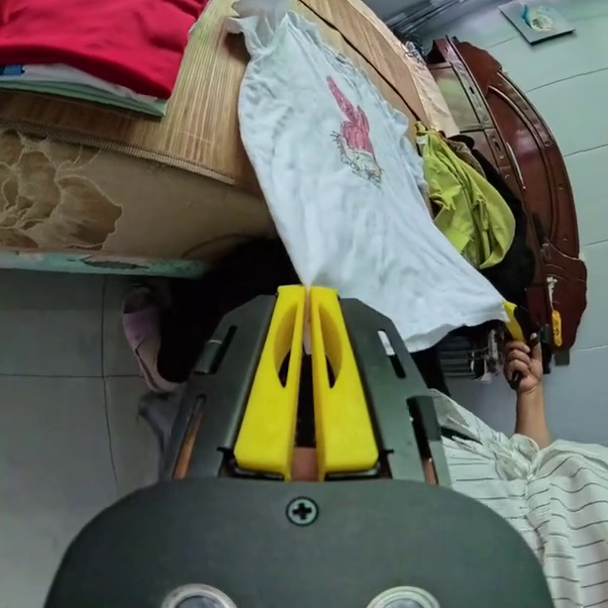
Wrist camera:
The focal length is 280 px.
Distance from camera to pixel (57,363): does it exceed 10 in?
Yes
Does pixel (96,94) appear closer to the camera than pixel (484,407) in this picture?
Yes
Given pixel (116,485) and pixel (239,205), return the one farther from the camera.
Pixel (116,485)
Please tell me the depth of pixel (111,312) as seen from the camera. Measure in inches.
Around 30.2 in
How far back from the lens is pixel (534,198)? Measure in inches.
Around 53.0 in
